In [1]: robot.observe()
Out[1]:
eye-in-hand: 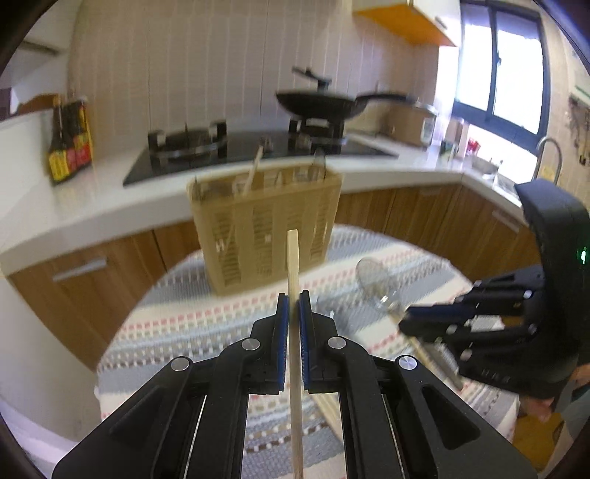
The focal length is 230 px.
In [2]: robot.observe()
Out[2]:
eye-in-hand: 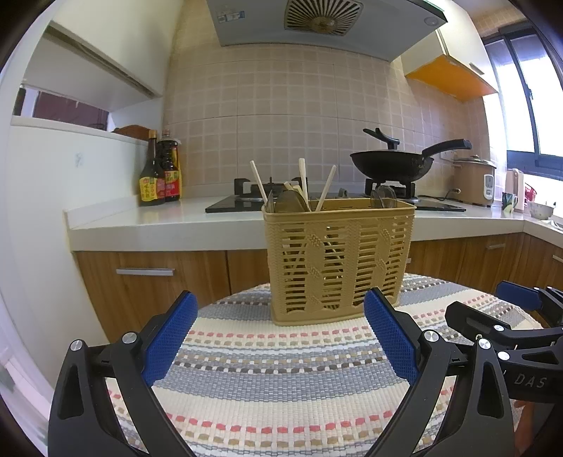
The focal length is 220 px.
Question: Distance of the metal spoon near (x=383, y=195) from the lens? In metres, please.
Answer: Roughly 0.278m

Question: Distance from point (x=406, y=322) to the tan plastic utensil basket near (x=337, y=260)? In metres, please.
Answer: Roughly 0.161m

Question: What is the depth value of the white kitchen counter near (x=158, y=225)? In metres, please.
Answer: Roughly 0.334m

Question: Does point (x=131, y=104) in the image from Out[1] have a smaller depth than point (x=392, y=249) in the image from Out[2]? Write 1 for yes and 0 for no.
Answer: 0

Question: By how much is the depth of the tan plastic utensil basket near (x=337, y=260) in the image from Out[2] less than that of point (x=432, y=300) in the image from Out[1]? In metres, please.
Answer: 0.073m

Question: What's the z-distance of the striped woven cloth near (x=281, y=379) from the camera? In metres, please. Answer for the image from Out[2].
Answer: Roughly 0.176m

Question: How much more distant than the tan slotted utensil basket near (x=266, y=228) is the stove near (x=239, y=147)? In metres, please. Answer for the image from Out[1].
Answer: Roughly 0.266m

